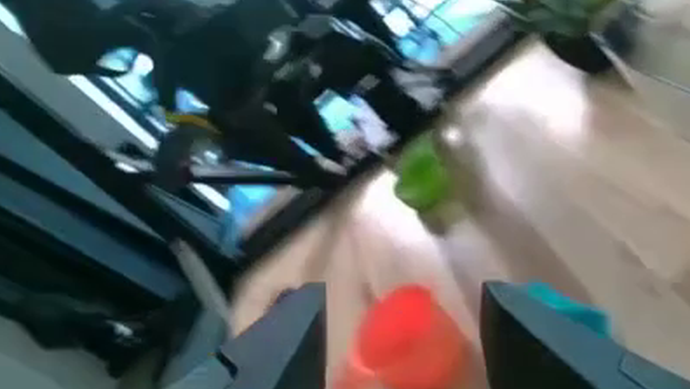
Operator: What's the distance to the spot at pixel (192, 126) from the camera position?
[a] 23.6 cm
[b] 40.1 cm
Robot: [b]
Operator: How far does the camera sit from the spot at pixel (633, 206)?
[a] 239.7 cm
[b] 77.6 cm
[c] 44.2 cm
[d] 136.4 cm
Robot: [c]
Operator: Guess how far the spot at pixel (330, 246) is from the lens.
[a] 19.8 cm
[b] 38.5 cm
[c] 74.6 cm
Robot: [c]
Operator: Let me know the depth of the spot at pixel (302, 27).
[a] 44.3 cm
[b] 84.1 cm
[c] 159.7 cm
[d] 303.2 cm
Robot: [a]
Operator: how far is it the spot at pixel (593, 187) to the spot at pixel (633, 323)
[a] 15.0 cm
[b] 22.5 cm
Robot: [a]
Operator: Between the spot at pixel (229, 255) and the spot at pixel (593, 187), what's closest to the camera?
[a] the spot at pixel (593, 187)
[b] the spot at pixel (229, 255)
Robot: [a]
Operator: Give the depth of the spot at pixel (633, 323) relative to the camera.
[a] 37.4 cm
[b] 68.0 cm
Robot: [a]
Operator: distance the spot at pixel (229, 255) and the spot at pixel (192, 126)
[a] 24.7 cm
[b] 12.1 cm
[c] 103.5 cm
[d] 50.5 cm
Robot: [d]
